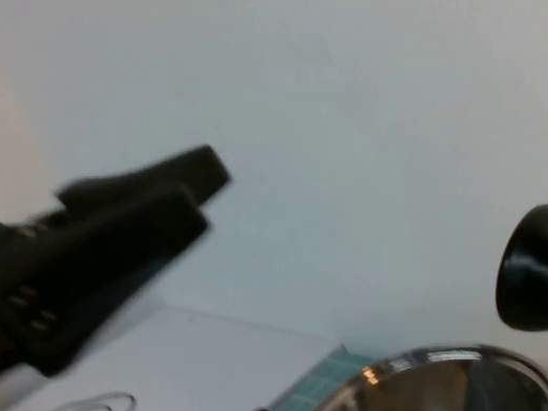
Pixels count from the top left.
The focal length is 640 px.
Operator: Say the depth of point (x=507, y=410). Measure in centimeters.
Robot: 9.2 cm
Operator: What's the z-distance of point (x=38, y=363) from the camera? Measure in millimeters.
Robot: 231 mm
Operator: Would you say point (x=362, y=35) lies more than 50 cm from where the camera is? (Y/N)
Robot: Y
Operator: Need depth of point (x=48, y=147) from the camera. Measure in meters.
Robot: 1.318 m
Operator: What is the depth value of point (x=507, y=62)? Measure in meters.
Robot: 0.573 m
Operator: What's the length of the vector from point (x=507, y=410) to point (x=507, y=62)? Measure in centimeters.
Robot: 53.4 cm
